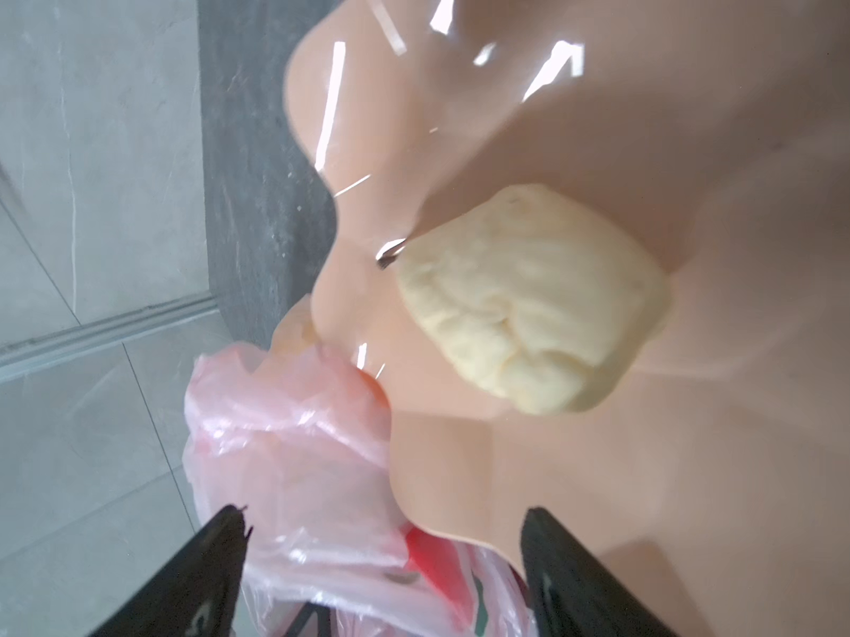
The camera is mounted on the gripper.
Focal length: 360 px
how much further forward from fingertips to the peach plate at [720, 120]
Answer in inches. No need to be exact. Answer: 2 in from the fingertips.
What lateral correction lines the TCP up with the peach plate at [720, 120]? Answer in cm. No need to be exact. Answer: Maybe 10 cm right.
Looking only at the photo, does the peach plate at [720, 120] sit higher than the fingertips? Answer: Yes.
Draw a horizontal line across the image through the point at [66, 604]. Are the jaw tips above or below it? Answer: The jaw tips appear above the point at [66, 604] in the image.
